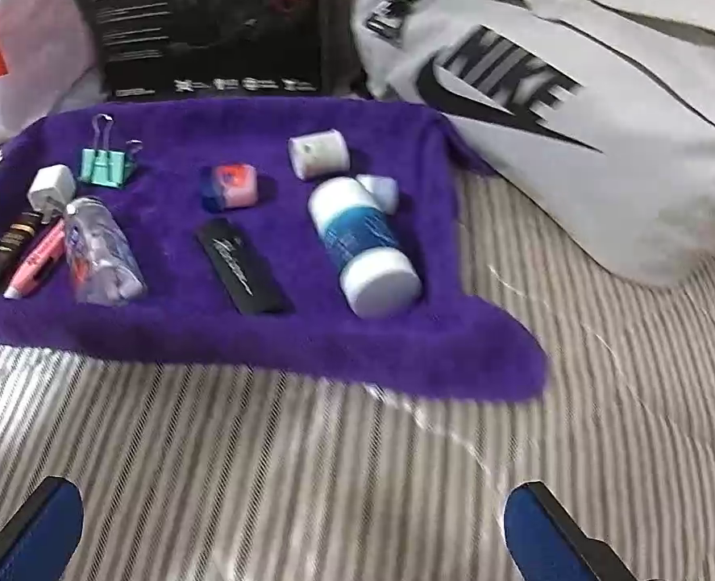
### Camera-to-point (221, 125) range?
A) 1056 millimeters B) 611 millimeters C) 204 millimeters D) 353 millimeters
D

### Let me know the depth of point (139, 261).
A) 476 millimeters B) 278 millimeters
B

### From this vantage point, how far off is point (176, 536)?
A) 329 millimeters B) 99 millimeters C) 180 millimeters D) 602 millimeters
C

